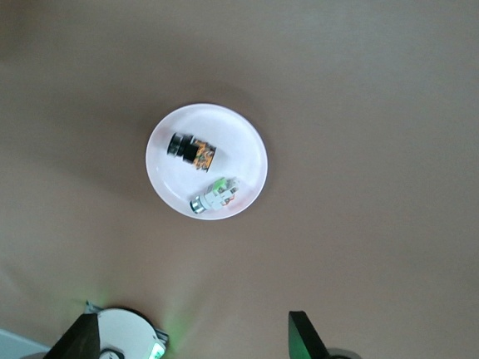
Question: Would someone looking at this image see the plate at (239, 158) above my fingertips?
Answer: Yes.

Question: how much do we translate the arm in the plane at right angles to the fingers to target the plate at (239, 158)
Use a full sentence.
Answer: The lateral and vertical move bringing the gripper in line with the plate at (239, 158) is 5.2 centimetres right and 8.6 centimetres up.

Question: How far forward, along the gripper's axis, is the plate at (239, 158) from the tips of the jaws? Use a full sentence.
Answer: Moving straight along its axis, the tool tip reaches the level of the plate at (239, 158) after 33.3 centimetres.

